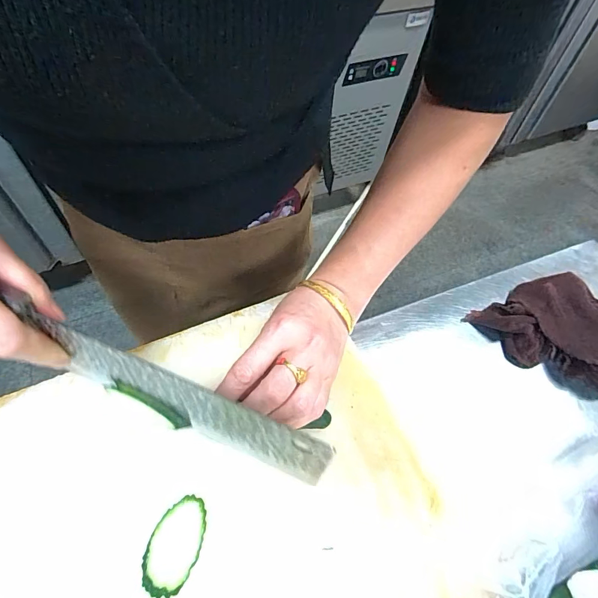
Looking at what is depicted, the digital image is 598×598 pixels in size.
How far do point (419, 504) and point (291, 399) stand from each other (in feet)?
0.42

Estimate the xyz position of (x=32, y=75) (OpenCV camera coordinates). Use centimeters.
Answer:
(-17.2, -14.4, 23.4)

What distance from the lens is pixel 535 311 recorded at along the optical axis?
0.38m

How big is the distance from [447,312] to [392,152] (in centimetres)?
17.3

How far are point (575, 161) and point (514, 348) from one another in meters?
1.97

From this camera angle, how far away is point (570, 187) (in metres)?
1.77

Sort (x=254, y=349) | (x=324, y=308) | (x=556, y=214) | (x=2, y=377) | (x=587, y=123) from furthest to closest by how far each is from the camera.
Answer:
(x=587, y=123), (x=556, y=214), (x=2, y=377), (x=324, y=308), (x=254, y=349)

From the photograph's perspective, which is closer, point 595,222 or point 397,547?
point 397,547

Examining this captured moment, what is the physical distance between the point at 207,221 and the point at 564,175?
2009 mm

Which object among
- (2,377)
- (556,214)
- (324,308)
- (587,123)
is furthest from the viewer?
(587,123)

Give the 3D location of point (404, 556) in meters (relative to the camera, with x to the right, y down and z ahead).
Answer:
(0.071, 0.175, 0.263)

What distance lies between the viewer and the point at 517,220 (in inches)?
62.08

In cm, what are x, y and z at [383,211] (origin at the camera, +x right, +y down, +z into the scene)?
(6.9, -7.2, 31.2)

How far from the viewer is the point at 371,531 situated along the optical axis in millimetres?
268

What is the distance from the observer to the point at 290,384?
0.800 ft

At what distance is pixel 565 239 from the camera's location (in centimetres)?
156.5

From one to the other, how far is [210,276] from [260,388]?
0.869 ft

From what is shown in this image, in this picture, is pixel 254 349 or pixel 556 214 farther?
pixel 556 214

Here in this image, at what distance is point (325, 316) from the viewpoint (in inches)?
11.43

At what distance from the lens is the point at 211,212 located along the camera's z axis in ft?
1.14

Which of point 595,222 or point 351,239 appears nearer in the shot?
point 351,239

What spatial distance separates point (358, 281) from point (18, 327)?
0.23 metres

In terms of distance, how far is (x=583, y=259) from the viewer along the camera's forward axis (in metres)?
0.46
